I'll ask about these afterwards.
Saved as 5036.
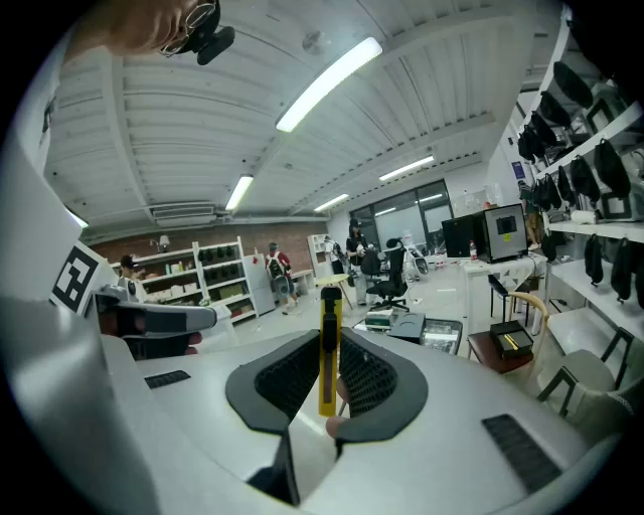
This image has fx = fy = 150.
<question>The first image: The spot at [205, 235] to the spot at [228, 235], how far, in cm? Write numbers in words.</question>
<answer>Fifty-nine centimetres.</answer>
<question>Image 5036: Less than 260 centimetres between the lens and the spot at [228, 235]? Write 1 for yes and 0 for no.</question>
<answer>0</answer>
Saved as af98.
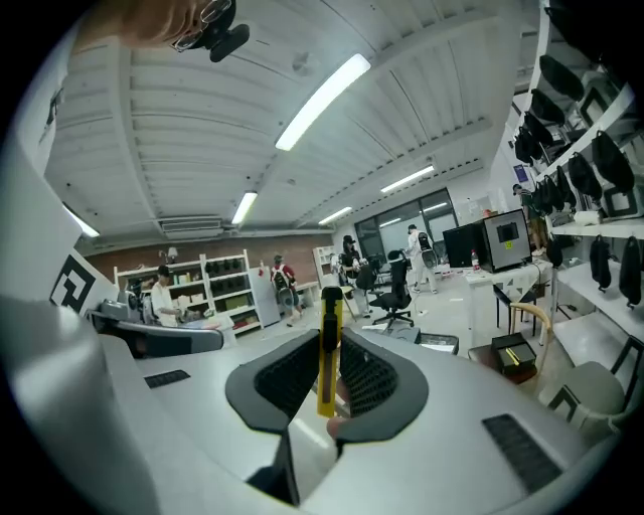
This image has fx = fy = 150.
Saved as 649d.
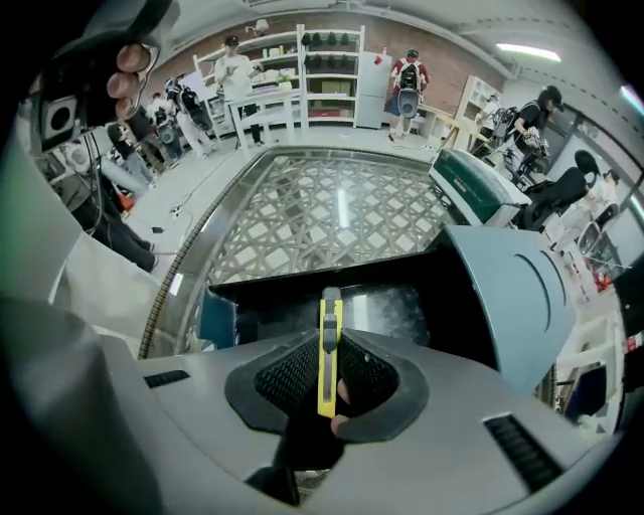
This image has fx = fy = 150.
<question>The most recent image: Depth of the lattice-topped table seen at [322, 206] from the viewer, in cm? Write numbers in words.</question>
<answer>Twenty-three centimetres.</answer>
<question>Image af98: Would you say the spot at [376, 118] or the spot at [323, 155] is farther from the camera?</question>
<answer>The spot at [323, 155].</answer>
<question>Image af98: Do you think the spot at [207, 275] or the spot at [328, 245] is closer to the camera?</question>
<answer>The spot at [207, 275].</answer>
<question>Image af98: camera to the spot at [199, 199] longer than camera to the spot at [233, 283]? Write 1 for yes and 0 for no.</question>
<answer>0</answer>
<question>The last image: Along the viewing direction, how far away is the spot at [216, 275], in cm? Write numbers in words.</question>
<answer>Seventeen centimetres.</answer>
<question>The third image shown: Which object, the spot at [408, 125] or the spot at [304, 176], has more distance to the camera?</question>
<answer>The spot at [408, 125].</answer>
